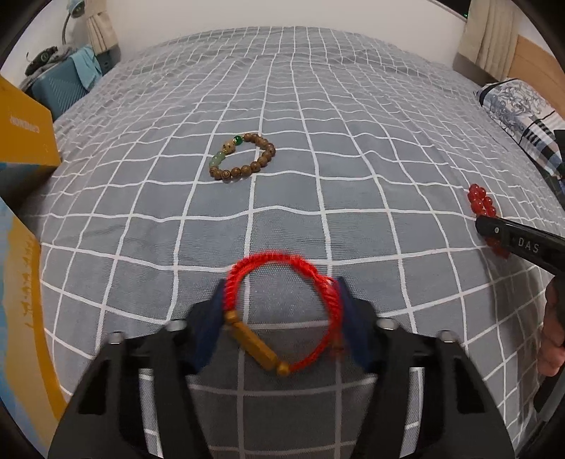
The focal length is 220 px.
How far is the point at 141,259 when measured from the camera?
125 mm

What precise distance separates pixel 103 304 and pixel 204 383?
3.33 inches

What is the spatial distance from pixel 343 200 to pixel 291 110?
170mm

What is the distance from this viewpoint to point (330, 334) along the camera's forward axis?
102 mm

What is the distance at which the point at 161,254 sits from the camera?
12.9 centimetres

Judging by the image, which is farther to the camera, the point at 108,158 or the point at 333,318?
the point at 108,158

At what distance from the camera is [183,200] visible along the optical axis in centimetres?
15.3

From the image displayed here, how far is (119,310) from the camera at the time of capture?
0.339 ft

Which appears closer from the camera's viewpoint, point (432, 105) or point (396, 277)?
point (396, 277)

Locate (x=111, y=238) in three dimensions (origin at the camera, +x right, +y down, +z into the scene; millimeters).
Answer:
(-128, 5, 128)

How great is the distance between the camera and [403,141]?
0.709ft

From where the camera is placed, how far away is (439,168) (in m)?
0.191

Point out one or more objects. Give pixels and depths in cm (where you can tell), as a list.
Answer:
- red cord bracelet [268,263]
- brown wooden bead bracelet [244,161]
- grey checked bedspread [317,159]: 18.2 cm
- teal suitcase [59,90]

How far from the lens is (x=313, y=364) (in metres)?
0.095

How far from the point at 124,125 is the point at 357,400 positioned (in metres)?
0.426

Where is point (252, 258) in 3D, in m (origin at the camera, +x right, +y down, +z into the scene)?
(-0.017, 0.015, 0.124)

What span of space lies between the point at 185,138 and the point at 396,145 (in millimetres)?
234

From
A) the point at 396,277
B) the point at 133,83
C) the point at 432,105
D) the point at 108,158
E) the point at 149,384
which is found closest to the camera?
the point at 149,384
